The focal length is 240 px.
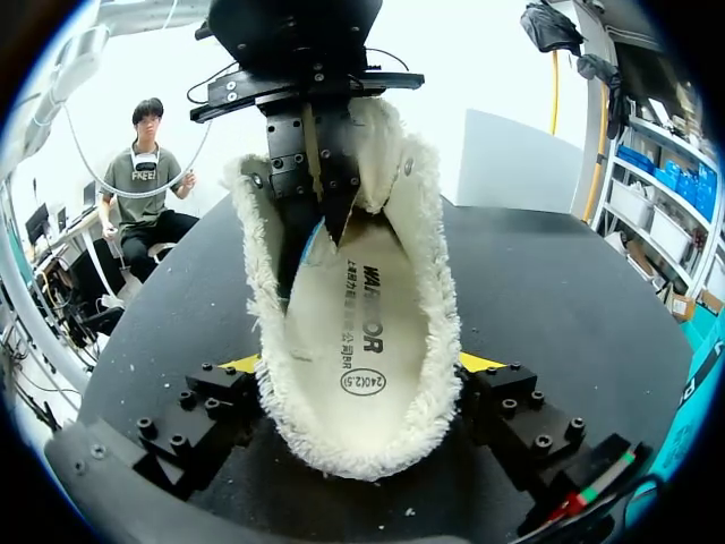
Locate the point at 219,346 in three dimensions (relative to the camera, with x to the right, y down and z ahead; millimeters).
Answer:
(-91, 48, 125)

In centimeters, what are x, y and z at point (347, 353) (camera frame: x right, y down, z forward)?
(-0.7, 3.5, 9.7)

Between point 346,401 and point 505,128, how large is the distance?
0.35 metres

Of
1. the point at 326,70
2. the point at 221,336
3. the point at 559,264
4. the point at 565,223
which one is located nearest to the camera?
the point at 326,70

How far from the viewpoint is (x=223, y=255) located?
0.693 ft

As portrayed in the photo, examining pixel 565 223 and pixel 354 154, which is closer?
pixel 354 154

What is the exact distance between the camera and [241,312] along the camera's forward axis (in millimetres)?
149

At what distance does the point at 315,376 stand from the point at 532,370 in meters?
0.12

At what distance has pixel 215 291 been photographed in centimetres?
16.6

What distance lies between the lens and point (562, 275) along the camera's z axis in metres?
0.18

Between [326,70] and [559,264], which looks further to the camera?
[559,264]

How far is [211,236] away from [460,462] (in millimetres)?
314

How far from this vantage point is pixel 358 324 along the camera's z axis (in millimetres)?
106

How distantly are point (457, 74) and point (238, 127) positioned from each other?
1265 mm

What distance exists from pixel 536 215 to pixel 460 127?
18.9 cm

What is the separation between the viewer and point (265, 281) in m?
0.08

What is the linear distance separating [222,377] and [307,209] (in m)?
0.09

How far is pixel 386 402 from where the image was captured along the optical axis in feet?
0.27

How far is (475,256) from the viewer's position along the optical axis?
207mm

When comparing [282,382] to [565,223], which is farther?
[565,223]

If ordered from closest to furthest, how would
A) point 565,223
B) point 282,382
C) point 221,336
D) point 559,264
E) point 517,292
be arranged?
point 282,382 < point 221,336 < point 517,292 < point 559,264 < point 565,223

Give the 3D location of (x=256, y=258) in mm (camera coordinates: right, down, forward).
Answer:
(-42, -4, 86)

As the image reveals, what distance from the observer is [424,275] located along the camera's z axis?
0.09 meters
